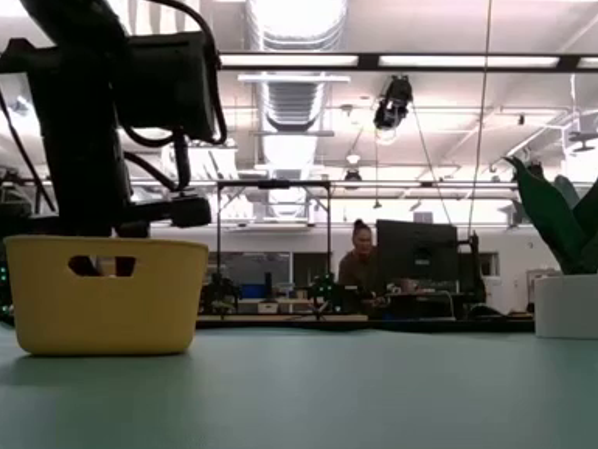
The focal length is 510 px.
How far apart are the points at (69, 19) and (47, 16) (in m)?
0.01
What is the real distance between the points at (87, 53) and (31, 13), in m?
0.05
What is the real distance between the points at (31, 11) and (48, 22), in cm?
1.4
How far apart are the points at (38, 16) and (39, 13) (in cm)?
0.3
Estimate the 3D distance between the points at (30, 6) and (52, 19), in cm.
1.7
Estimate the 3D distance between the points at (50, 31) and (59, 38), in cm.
0.8
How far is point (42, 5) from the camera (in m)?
0.36
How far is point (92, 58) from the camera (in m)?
0.41
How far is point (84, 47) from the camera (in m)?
0.39
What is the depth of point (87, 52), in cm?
39.9
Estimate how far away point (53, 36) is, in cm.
37.6
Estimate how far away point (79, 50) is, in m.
0.40
